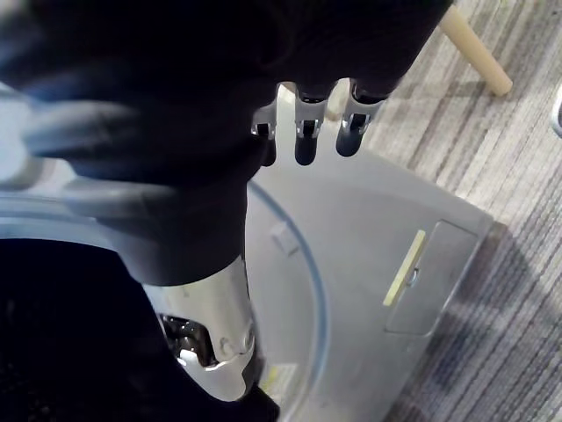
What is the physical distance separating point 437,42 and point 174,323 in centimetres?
67.5

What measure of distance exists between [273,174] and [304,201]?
3.6cm

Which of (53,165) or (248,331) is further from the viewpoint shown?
(53,165)

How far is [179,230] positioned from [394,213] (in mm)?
260

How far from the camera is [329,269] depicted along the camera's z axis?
25.2cm

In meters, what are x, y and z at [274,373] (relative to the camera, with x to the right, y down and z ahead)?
(0.001, 0.149, 0.260)

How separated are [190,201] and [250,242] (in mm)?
154

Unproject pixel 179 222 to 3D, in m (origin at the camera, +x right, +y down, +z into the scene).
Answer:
(-0.022, 0.000, 0.063)

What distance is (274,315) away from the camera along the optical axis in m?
0.24

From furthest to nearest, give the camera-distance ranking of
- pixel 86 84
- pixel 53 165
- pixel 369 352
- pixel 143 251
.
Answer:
pixel 369 352 > pixel 53 165 > pixel 143 251 > pixel 86 84

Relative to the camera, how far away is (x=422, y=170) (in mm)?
477

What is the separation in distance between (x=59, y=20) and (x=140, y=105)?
1.4cm

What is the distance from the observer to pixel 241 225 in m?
0.08

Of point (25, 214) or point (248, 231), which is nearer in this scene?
point (25, 214)

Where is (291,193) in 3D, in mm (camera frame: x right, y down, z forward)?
(14, -22, 218)

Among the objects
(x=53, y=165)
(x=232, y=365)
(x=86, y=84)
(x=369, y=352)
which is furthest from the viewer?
(x=369, y=352)

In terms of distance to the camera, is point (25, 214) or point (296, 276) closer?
point (25, 214)

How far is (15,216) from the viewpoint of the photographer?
0.15 meters

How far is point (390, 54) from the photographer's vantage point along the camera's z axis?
0.06 metres

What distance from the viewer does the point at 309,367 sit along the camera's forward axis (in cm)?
27.5

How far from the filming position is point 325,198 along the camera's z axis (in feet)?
0.77

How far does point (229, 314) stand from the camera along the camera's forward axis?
9.0 cm

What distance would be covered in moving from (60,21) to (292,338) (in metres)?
0.27
